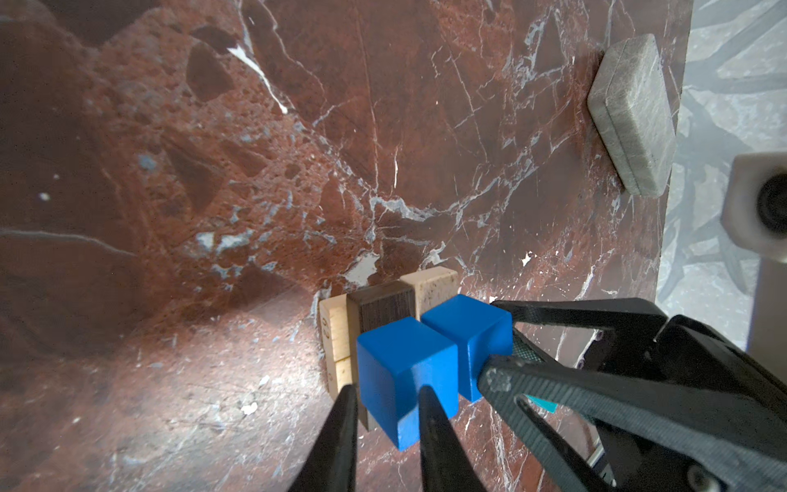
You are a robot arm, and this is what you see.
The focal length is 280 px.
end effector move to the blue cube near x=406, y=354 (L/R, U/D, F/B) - right by 0.6 cm, up by 0.8 cm, forward by 1.3 cm
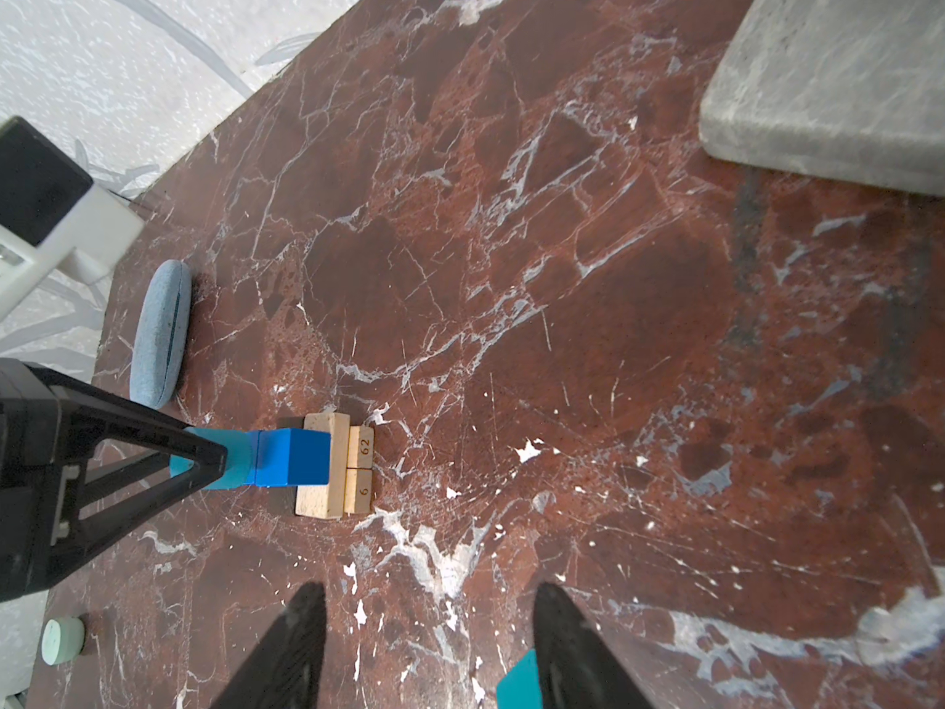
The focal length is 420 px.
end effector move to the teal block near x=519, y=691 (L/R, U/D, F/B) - right by 4.4 cm, down by 11.7 cm, forward by 4.2 cm
